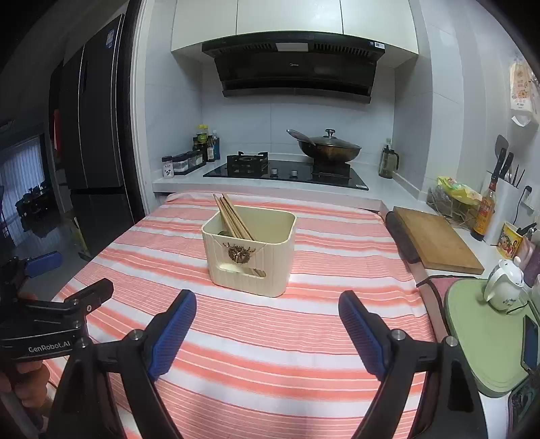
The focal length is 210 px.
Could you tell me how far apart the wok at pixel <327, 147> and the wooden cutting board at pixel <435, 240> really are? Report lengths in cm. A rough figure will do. They're about 59 cm apart.
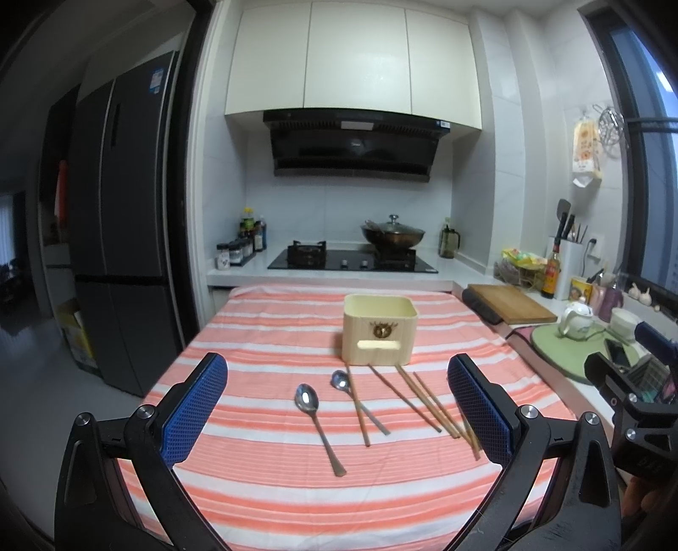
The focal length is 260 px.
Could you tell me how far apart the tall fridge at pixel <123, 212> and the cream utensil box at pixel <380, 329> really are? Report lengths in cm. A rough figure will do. They're about 116 cm apart.
